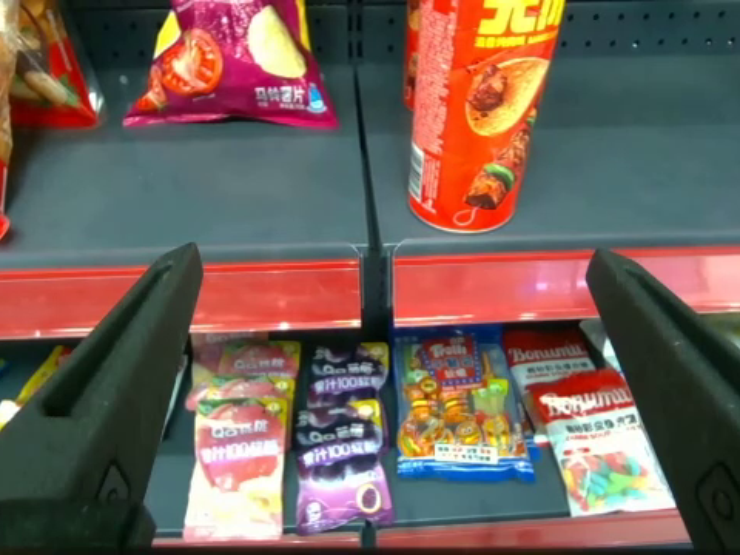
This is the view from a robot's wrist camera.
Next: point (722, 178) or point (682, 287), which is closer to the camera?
point (682, 287)
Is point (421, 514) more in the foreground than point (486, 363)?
yes
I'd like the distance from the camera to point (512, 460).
23.4 inches
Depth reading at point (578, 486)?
23.1 inches
